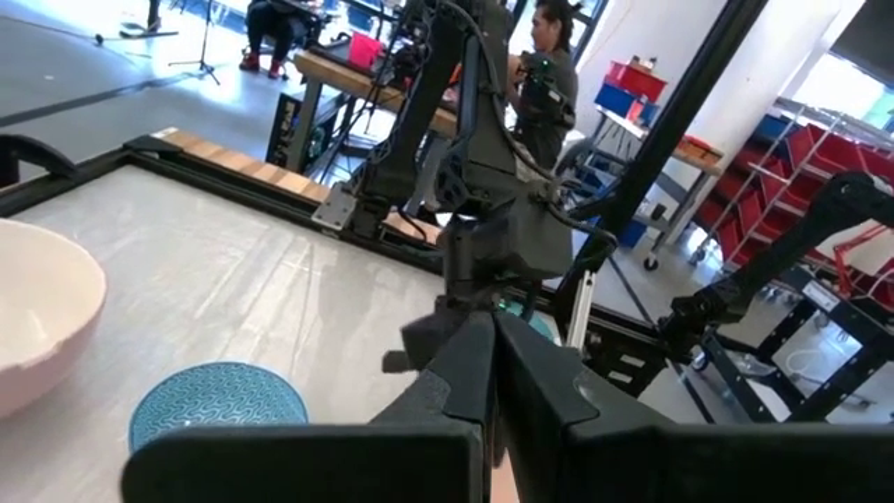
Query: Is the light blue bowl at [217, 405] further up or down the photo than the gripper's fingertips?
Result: In the photo, the light blue bowl at [217, 405] appears further down.
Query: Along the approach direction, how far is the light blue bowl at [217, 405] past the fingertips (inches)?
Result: I'd say 7.8 in.
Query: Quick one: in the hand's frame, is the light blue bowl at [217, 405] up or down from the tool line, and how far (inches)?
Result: The gripper's vertical error to the light blue bowl at [217, 405], expressed in its own frame, is 7.0 in down.
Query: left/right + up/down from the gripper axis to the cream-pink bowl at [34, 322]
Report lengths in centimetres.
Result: To center the cream-pink bowl at [34, 322] on the tool axis, the gripper moves 34.3 cm to the left and 11.5 cm down.
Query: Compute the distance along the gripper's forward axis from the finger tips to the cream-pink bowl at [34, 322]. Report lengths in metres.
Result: 0.220 m from the fingertips.
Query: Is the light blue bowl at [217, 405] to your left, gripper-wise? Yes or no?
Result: Yes.
